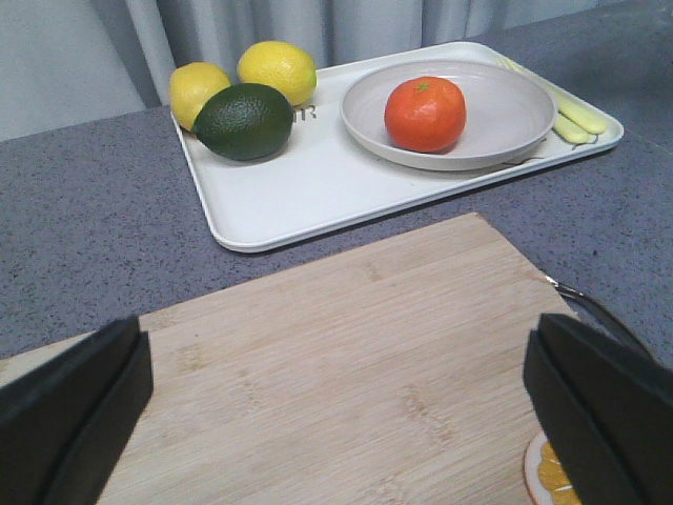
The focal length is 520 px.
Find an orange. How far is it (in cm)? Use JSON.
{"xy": [426, 113], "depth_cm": 43.0}
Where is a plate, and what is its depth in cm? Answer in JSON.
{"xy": [510, 109], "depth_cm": 52.1}
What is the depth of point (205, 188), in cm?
43.4
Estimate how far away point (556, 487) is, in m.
0.227
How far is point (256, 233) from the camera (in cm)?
39.0
